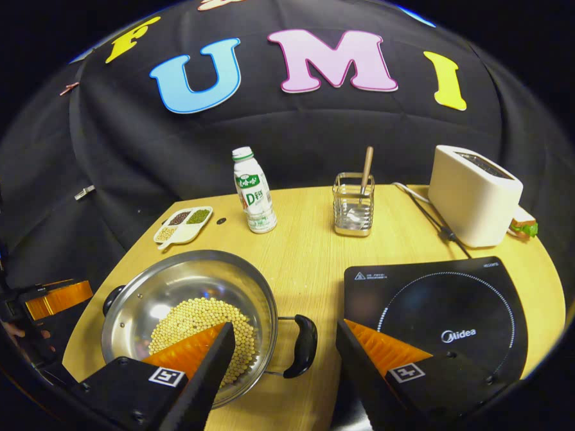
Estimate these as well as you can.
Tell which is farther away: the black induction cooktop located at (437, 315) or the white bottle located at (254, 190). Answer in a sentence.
Measured from the camera, the farther of the black induction cooktop located at (437, 315) and the white bottle located at (254, 190) is the white bottle.
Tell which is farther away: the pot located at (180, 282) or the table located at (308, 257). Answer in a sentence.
Measured from the camera, the farther of the pot located at (180, 282) and the table located at (308, 257) is the table.
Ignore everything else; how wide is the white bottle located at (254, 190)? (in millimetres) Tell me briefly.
In reality, the white bottle located at (254, 190) is 66mm wide.
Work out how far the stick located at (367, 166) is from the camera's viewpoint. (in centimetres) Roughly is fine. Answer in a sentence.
The distance between the lens and the stick located at (367, 166) is 39cm.
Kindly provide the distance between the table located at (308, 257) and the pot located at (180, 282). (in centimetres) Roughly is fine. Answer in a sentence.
The direct distance between the table located at (308, 257) and the pot located at (180, 282) works out to 25cm.
